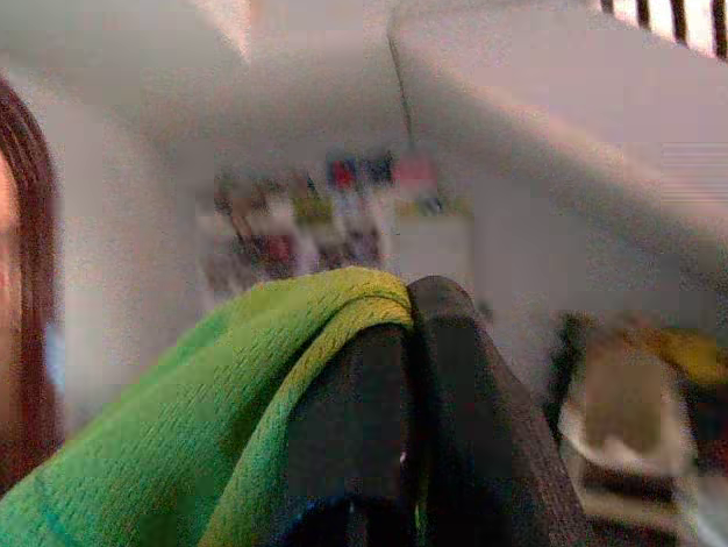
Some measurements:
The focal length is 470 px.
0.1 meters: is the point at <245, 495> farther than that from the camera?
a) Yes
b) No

b)

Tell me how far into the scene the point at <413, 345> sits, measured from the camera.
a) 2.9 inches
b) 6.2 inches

a)

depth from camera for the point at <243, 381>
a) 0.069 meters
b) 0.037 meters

a)

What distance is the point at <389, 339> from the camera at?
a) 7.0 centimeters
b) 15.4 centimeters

a)

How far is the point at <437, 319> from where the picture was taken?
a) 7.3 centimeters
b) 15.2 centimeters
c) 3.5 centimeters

a)

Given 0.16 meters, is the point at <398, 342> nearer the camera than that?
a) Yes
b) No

a)

